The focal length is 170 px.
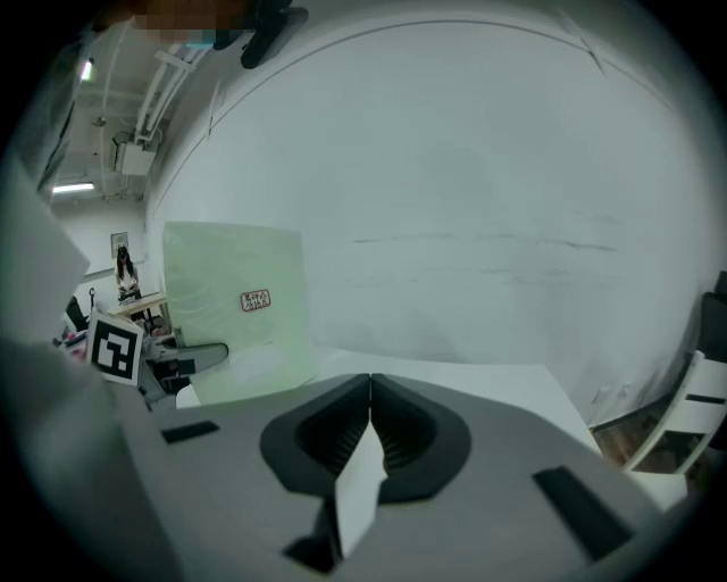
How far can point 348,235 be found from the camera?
600 mm

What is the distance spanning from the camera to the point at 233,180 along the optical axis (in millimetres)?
741

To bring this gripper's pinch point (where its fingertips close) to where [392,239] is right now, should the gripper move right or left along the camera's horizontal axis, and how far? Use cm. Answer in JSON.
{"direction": "right", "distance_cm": 9.4}

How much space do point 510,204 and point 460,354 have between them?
0.54 meters

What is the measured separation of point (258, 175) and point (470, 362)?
1.25 metres

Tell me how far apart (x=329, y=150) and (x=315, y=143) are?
0.09 meters

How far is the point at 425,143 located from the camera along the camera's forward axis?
442 millimetres

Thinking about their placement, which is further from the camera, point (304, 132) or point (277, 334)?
point (304, 132)

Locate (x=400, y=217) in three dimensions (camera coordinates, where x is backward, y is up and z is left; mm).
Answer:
(-528, 229, -111)

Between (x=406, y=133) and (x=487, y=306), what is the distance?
2.093 feet

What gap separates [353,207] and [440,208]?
0.947 ft

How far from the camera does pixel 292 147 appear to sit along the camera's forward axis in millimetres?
586

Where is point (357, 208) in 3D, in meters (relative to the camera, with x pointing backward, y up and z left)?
(-0.566, 0.278, 0.031)

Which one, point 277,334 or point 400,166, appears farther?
point 400,166

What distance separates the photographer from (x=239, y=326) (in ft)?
0.77

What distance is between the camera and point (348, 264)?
2.051ft

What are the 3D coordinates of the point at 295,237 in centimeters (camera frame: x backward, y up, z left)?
(-32.3, 10.3, 14.1)

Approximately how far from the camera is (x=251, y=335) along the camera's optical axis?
0.25m

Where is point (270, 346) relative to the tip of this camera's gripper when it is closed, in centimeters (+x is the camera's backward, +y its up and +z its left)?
(-17.5, -5.3, 16.7)

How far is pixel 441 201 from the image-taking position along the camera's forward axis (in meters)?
0.47

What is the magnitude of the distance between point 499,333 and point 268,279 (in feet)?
2.29

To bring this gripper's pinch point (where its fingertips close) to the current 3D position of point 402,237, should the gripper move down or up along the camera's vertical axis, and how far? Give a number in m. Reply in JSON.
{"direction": "up", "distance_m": 0.221}

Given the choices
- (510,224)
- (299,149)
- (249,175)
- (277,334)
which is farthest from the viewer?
(249,175)

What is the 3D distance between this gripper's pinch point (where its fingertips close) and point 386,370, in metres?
0.35

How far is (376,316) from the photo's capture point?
63.7 cm

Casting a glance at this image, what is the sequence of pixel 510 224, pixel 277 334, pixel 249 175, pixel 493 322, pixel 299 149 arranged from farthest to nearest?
pixel 249 175 > pixel 299 149 > pixel 493 322 > pixel 510 224 > pixel 277 334
